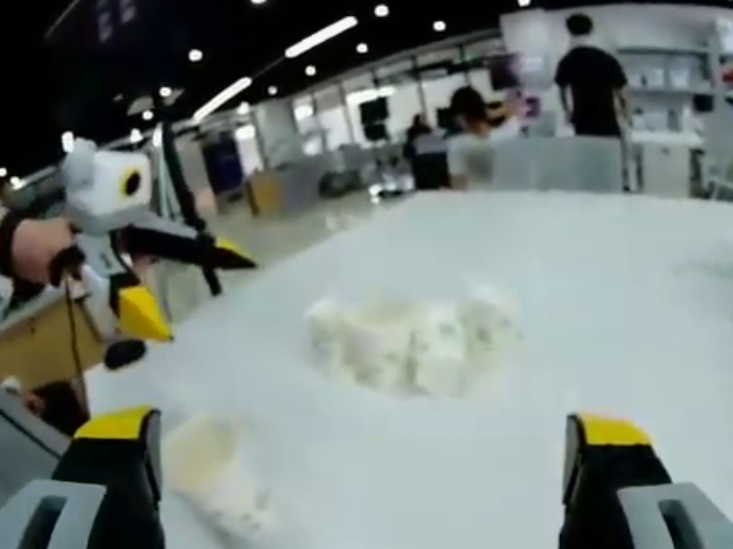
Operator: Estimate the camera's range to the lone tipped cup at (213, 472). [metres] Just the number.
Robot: 0.179
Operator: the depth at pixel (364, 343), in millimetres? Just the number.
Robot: 349
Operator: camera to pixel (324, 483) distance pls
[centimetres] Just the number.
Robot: 26.1
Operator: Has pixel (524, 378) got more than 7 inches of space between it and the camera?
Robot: yes
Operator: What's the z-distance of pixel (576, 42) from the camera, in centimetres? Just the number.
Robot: 166.4
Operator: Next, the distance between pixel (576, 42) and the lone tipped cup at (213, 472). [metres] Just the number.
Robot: 2.731
